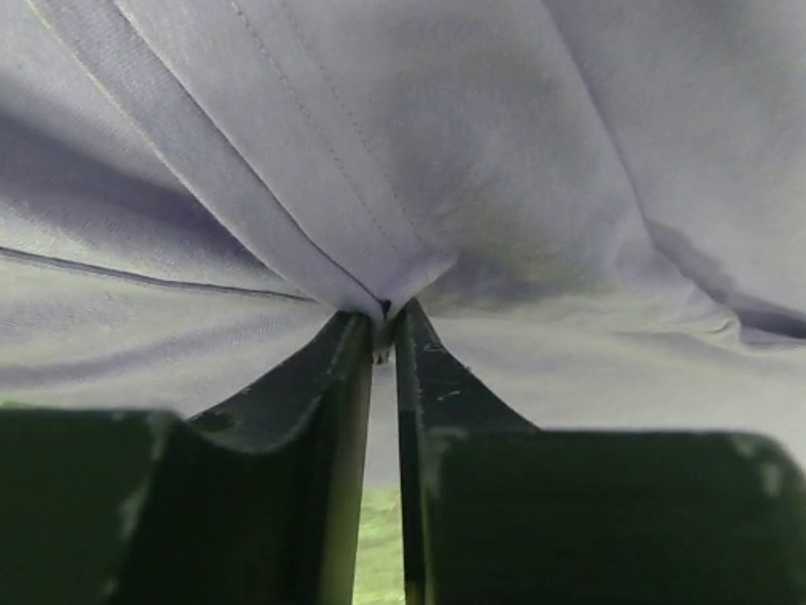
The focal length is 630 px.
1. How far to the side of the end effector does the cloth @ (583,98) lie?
4.0 cm to the right.
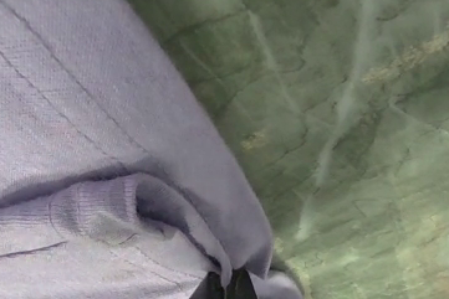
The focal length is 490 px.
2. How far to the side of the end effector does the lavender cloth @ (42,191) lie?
3.4 cm to the left.
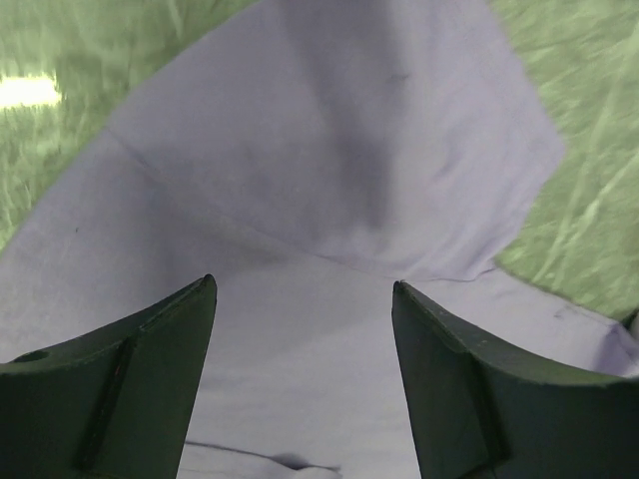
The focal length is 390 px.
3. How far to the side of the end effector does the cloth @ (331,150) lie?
1.1 cm to the right.
